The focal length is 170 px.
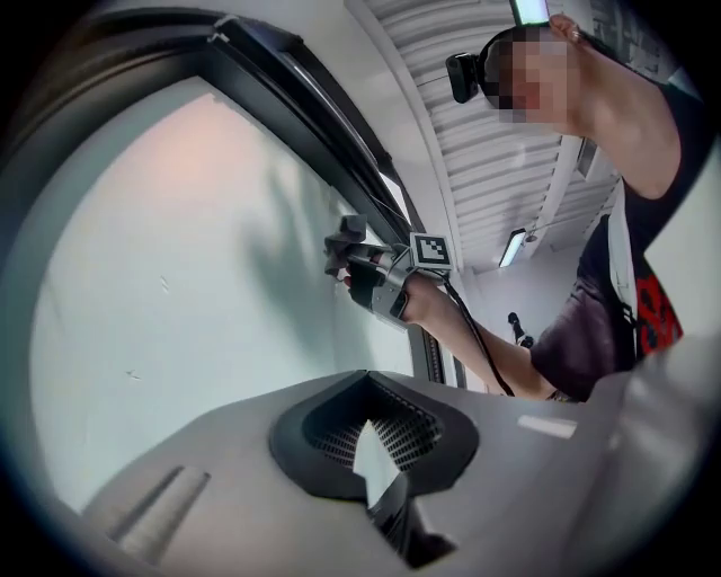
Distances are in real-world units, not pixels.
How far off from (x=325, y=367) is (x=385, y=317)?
0.394ft

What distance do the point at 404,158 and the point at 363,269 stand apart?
1327 millimetres

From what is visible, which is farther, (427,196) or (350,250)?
(427,196)

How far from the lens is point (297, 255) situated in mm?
255

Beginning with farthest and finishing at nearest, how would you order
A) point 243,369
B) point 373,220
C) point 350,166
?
point 373,220, point 350,166, point 243,369

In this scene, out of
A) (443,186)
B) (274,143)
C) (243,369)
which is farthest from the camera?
(443,186)

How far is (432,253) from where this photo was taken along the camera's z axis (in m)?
0.24

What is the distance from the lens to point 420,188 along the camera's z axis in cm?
139.5

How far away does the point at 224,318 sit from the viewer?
0.472 feet

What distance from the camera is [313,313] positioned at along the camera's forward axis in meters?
0.25

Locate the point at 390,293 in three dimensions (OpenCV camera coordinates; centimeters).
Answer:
(4.1, 0.8, 24.2)

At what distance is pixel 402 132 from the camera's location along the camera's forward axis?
3.028 feet

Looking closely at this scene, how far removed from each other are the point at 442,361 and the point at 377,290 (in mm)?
478

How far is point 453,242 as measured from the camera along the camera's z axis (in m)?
2.29

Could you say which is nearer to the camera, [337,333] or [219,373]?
[219,373]

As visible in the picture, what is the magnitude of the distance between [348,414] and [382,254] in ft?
0.74

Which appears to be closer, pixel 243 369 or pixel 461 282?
pixel 243 369

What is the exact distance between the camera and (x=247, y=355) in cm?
15.3

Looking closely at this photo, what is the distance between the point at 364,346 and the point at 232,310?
0.26m

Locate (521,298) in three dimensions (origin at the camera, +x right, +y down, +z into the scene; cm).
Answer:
(327.4, 20.9, 275.5)

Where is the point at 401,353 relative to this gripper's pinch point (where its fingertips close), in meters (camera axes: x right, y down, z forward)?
(0.118, 0.154, 0.403)

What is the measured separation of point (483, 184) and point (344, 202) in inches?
79.92

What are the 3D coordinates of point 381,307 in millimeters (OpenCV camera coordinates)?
(27, 27, 238)

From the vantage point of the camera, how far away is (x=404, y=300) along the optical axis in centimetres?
24.4

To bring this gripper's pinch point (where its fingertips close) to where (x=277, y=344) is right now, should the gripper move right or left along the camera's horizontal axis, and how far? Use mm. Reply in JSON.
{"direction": "left", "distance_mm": 110}

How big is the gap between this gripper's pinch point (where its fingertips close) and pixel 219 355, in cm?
14.7

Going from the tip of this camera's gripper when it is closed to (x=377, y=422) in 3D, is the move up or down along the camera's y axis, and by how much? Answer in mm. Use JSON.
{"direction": "down", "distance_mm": 32}
